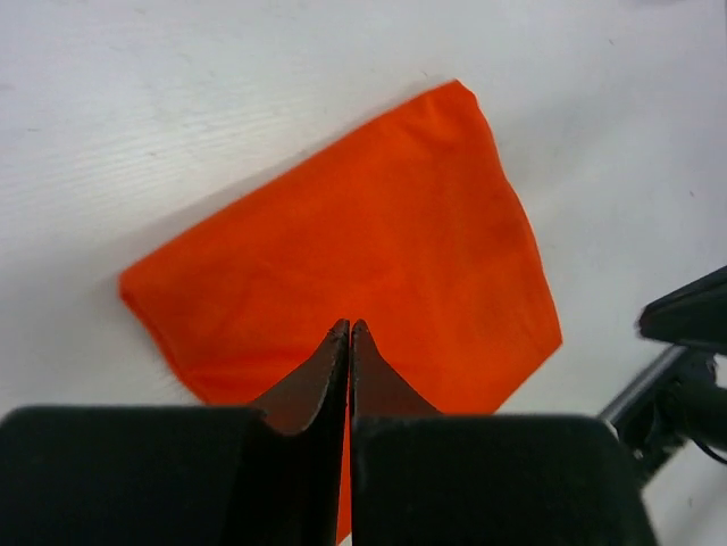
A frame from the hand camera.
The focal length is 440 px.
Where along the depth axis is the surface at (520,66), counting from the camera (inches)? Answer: That's 13.0 in.
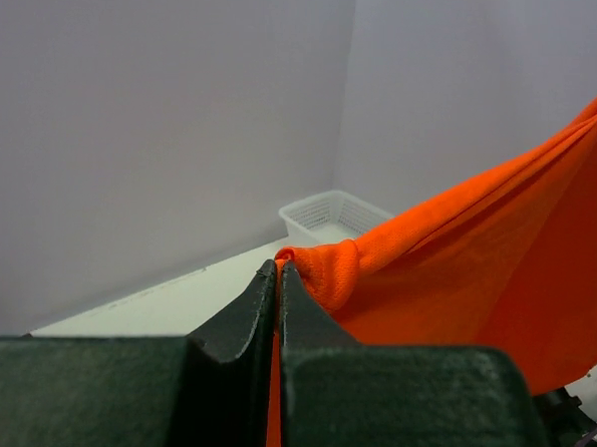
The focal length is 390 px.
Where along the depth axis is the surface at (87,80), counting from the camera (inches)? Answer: That's 26.5 in.
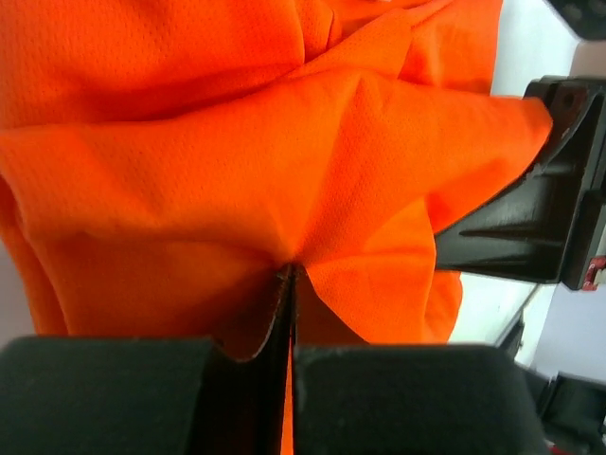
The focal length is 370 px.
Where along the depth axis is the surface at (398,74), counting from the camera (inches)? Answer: That's 6.1 in.
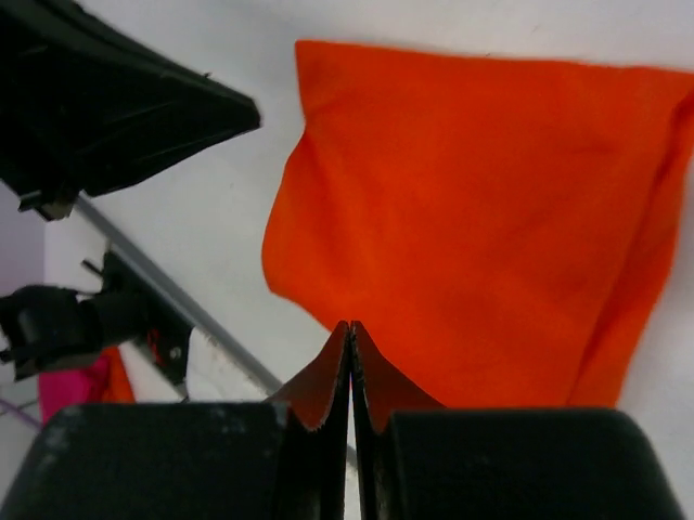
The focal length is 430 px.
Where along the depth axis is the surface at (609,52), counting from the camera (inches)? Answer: That's 8.0 in.
